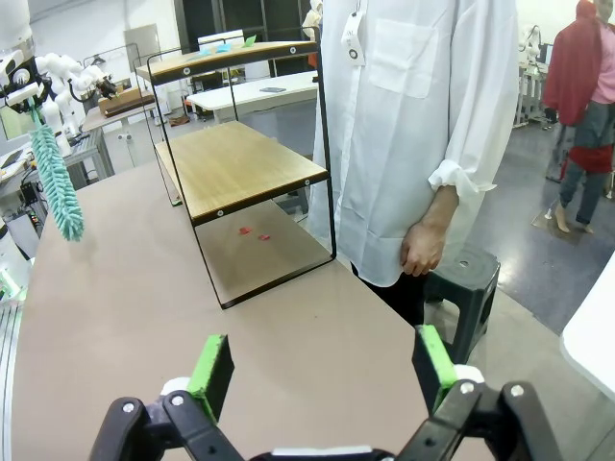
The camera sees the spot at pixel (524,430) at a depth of 6.8 cm.
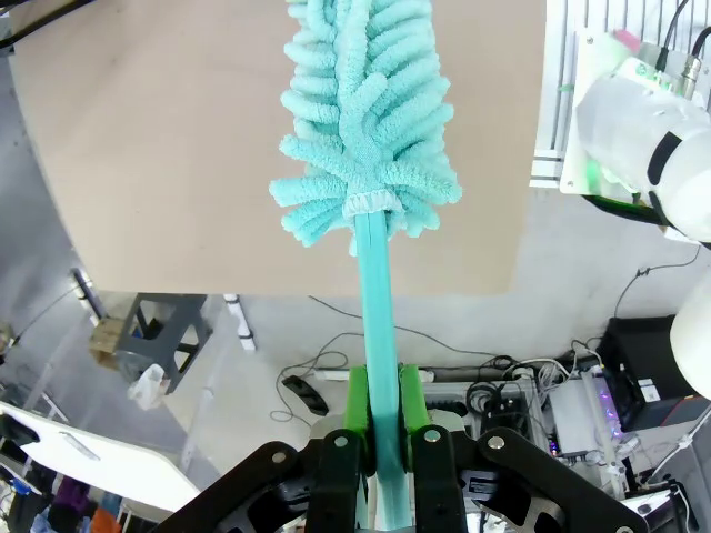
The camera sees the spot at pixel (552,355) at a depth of 177.1 cm.
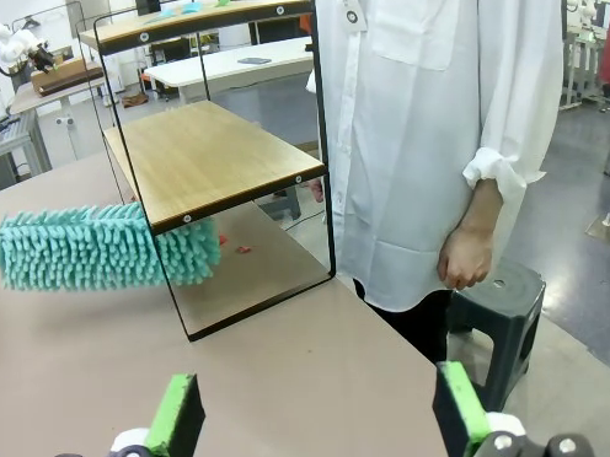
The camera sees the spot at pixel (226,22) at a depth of 36.1 cm.
